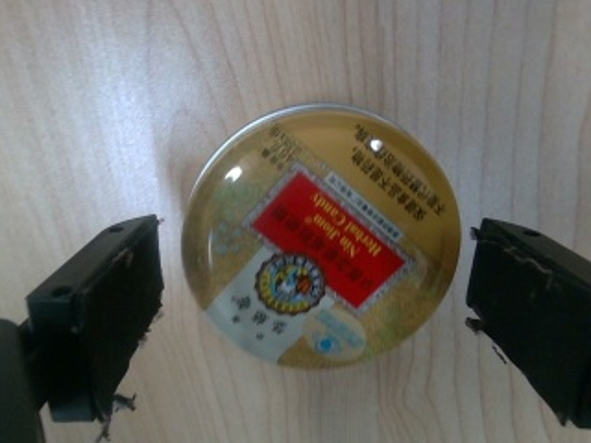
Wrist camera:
Prompt: What is the depth value of the round gold candy tin?
Response: 9.7 cm from the camera.

Prompt: Is the width of the round gold candy tin above 4 cm?
Response: Yep

